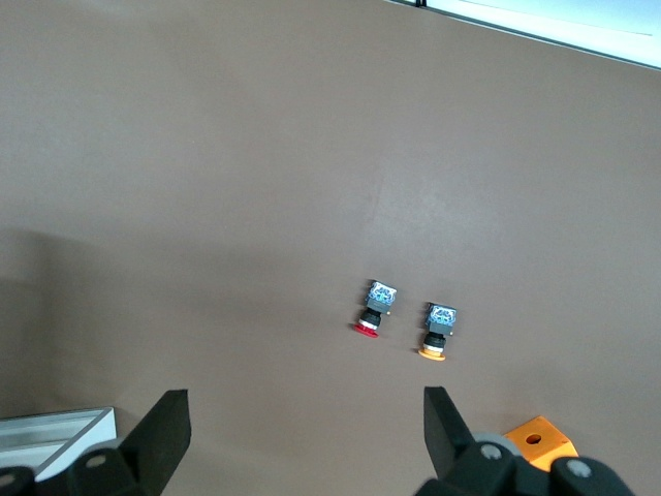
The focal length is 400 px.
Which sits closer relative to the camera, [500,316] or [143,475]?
[143,475]

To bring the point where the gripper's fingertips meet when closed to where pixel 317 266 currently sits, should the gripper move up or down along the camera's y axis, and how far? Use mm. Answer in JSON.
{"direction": "up", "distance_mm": 36}

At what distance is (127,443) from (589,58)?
2.349 feet

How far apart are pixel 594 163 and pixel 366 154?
0.34 meters

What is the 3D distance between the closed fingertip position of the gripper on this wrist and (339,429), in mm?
491

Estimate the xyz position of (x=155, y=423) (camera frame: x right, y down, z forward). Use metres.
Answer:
(-0.055, 0.054, 0.123)

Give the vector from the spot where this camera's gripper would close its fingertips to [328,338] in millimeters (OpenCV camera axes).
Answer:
(5, 73, 432)

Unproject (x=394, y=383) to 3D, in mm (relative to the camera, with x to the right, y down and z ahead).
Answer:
(92, 203, 602)

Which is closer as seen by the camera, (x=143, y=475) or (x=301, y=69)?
(x=143, y=475)

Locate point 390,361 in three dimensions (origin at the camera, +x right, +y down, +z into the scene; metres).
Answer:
(0.087, 0.168, 0.600)

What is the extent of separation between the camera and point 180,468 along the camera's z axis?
60.4cm

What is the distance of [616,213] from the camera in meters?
0.59

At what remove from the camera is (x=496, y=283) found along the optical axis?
1.956ft

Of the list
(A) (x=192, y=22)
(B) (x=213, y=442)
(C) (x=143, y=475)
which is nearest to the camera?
(C) (x=143, y=475)

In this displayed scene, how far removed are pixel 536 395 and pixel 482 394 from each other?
0.274ft

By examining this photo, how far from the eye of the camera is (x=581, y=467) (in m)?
0.09

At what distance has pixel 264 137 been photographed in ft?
1.89

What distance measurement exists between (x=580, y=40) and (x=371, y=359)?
0.56 metres

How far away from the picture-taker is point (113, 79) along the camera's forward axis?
567mm

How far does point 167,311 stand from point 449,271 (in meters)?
0.42

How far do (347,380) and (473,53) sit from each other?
0.52 m

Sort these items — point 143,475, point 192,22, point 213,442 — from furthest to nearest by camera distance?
point 213,442, point 192,22, point 143,475

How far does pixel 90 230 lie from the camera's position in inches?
22.80

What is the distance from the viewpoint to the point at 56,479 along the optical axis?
0.10 meters

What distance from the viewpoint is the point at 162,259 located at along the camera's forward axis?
1.917 ft

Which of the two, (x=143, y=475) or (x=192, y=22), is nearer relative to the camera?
(x=143, y=475)

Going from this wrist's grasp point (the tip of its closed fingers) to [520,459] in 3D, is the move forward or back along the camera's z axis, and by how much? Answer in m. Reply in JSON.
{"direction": "back", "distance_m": 0.059}
